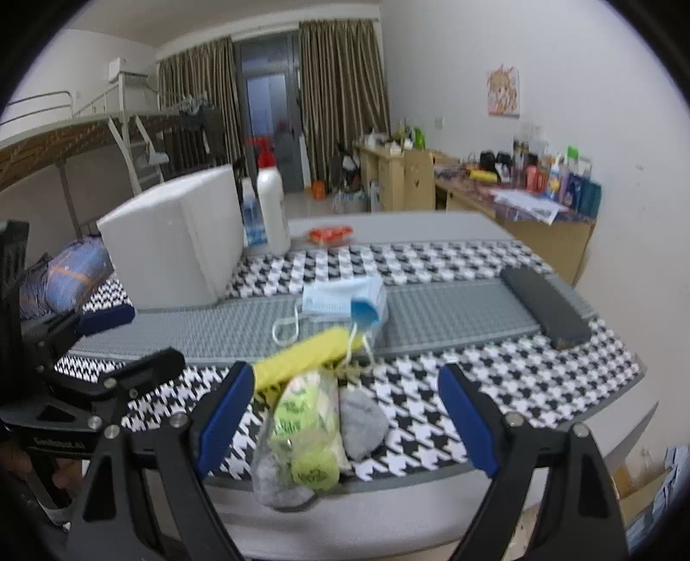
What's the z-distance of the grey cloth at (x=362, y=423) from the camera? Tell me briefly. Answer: The distance between the lens and the grey cloth at (x=362, y=423) is 7.0 inches.
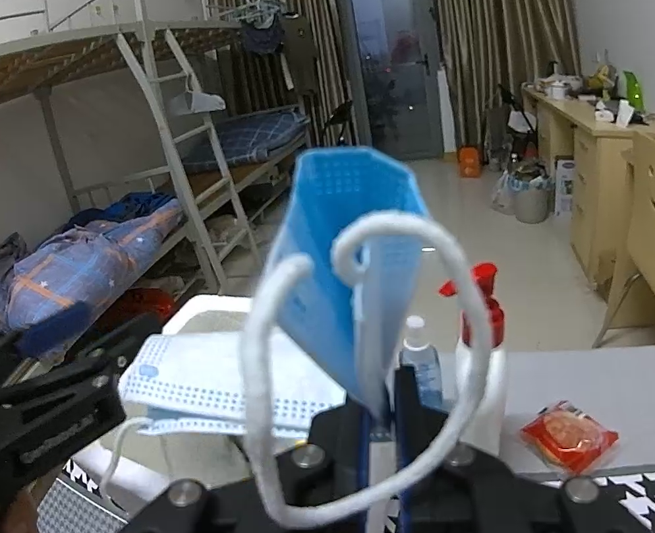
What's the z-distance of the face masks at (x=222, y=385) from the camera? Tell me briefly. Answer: The distance between the lens and the face masks at (x=222, y=385) is 5.3 inches.
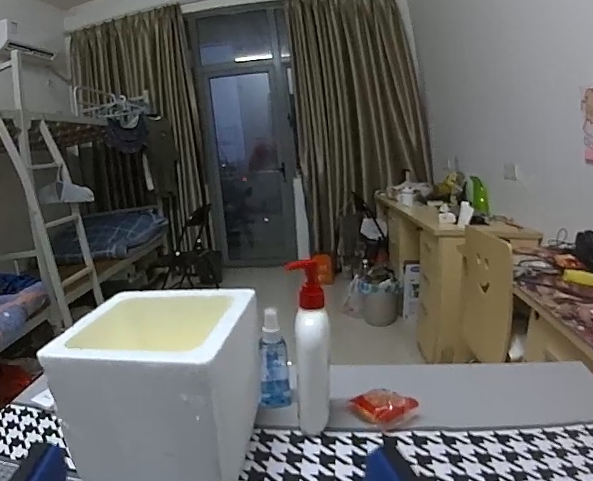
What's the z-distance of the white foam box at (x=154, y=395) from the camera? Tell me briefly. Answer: The distance between the lens and the white foam box at (x=154, y=395) is 12.1 inches.
